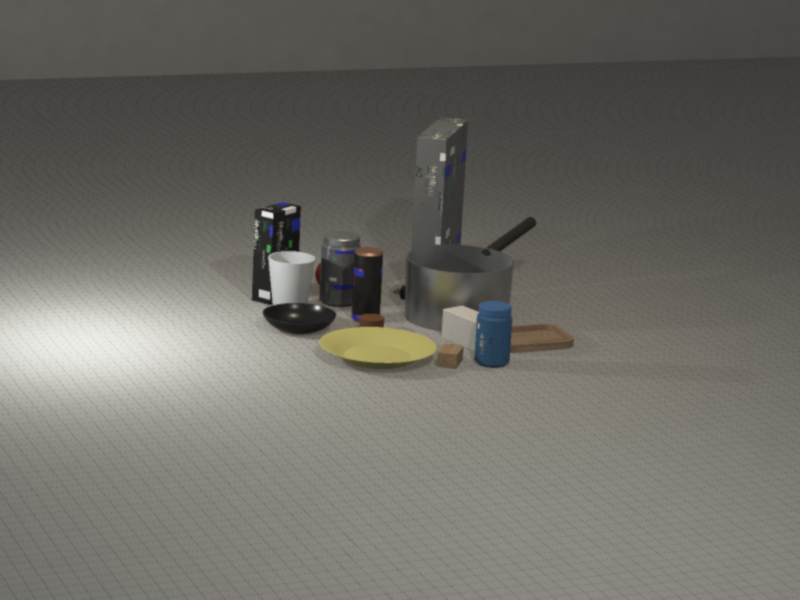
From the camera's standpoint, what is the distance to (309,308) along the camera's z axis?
4355mm

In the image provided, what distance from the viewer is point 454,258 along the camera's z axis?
449.3 cm

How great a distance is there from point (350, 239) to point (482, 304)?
0.386 meters

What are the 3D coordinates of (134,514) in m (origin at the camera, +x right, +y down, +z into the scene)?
(-0.382, 0.308, 3.403)

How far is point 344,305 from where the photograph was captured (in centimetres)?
444.9

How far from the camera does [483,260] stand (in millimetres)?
4481

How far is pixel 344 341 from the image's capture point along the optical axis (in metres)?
4.210

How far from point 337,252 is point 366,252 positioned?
0.104m

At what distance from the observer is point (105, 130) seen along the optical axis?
5.804 metres

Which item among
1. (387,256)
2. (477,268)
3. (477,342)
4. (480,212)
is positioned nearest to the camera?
(477,342)

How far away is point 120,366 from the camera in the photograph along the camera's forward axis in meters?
4.048

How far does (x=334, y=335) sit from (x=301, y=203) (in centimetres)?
103.5

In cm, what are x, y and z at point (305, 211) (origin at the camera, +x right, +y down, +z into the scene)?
(-20.5, -19.2, 513.7)

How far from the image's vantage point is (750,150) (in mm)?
5960

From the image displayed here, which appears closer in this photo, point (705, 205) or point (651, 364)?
point (651, 364)

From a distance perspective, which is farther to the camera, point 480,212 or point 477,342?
point 480,212

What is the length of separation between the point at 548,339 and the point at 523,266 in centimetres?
50.3
